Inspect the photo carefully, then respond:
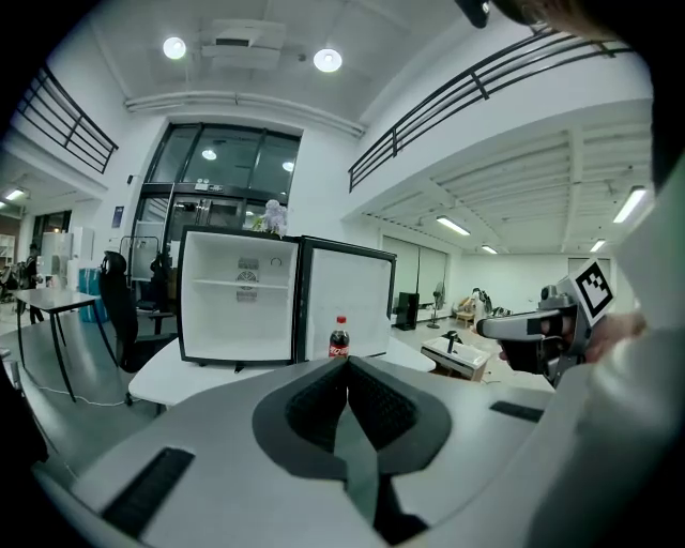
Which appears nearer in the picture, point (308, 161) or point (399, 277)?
point (308, 161)

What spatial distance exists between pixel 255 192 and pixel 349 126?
2850 mm

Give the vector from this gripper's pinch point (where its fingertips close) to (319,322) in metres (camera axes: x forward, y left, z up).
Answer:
(0.447, 0.096, -0.112)

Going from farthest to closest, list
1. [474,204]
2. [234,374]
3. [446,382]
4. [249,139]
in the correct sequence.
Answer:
[249,139] → [474,204] → [234,374] → [446,382]

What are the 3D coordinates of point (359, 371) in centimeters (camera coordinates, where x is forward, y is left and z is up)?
(9.0, -0.9, -5.8)

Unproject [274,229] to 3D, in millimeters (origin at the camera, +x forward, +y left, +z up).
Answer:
(507, 234, 157)

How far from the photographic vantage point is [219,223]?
2.86m

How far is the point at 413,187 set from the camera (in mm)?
2207

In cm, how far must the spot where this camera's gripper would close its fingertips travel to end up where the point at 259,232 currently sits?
52.5

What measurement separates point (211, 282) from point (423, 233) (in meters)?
5.21

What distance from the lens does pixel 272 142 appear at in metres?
3.07

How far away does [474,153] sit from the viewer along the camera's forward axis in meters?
1.09

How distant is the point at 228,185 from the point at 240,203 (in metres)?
0.51

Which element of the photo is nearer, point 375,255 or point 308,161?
point 375,255

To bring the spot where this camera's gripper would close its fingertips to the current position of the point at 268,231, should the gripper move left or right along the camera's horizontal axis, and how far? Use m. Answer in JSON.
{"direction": "left", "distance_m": 0.266}

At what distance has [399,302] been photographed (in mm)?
4537

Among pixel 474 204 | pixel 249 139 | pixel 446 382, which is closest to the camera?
pixel 446 382

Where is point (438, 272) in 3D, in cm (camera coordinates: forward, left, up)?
(516.9, -325.9, 13.3)

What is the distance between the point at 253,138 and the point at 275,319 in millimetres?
4525

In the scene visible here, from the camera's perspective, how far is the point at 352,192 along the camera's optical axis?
336.8 centimetres

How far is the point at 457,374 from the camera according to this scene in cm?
119.5

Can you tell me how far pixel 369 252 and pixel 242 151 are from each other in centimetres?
432.5

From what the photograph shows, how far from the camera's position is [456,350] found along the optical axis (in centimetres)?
140.5

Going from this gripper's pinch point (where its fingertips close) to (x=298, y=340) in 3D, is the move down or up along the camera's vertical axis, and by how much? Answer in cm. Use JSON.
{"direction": "down", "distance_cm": 16.4}

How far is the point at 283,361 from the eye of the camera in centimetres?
54.0

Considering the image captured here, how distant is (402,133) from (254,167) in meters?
3.15

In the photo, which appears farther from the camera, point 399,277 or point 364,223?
point 399,277
